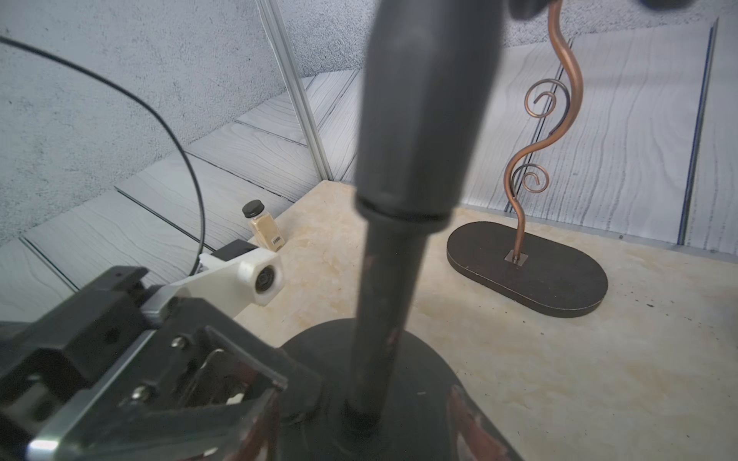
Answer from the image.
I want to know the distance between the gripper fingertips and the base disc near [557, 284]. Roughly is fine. I'd put it at 14 inches.
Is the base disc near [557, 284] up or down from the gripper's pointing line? It's down.
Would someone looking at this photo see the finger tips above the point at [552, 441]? Yes.
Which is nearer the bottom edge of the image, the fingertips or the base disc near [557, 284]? The fingertips are closer to the bottom edge than the base disc near [557, 284].
